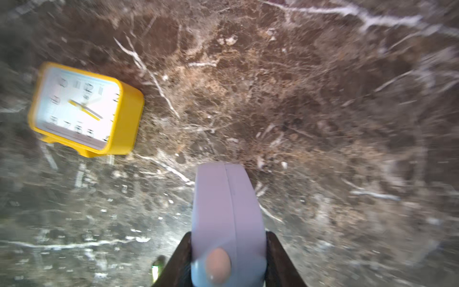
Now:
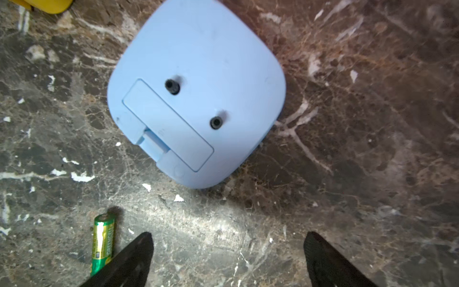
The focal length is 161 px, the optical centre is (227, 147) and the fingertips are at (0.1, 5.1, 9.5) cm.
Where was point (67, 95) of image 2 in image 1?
[132, 194]
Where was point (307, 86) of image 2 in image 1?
[259, 173]
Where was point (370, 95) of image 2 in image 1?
[296, 174]
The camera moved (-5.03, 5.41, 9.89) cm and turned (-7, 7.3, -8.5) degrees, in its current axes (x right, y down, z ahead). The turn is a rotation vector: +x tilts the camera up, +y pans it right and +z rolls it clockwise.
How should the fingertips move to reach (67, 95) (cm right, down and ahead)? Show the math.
In image 1: (132, 194)
Lens distortion: small, but non-square pixels can throw off triangulation
Estimated depth ≈ 13.3 cm
Right of the camera ≈ -13.3 cm
Down from the camera ≈ -4.0 cm
Offset = (right, down, depth) - fingertips = (-13.3, -4.0, 13.3) - (0.1, 5.1, 9.5) = (-13.4, -9.1, 3.8) cm
Between the fingers? no
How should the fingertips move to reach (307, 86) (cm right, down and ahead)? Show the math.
In image 1: (259, 173)
Lens distortion: small
Corrected for the turn = (259, 173) rotated by (7, -7.3, 8.5) degrees = (235, 156)
Parallax in x = 235 - 307 = -72 px
Pixels from centre = 235 - 227 = 8 px
Depth = (focal length * move right - pixels from centre * move ahead) / parallax = (161 * (-5.03) - 8 * 9.89) / (-72) = (-809.83 - 79.12) / (-72) = -888.95 / (-72) = 12.3 cm
Right of the camera ≈ 6.1 cm
Down from the camera ≈ -4.4 cm
Offset = (right, down, depth) - fingertips = (6.1, -4.4, 12.3) - (0.1, 5.1, 9.5) = (6.0, -9.5, 2.8) cm
Between the fingers? no
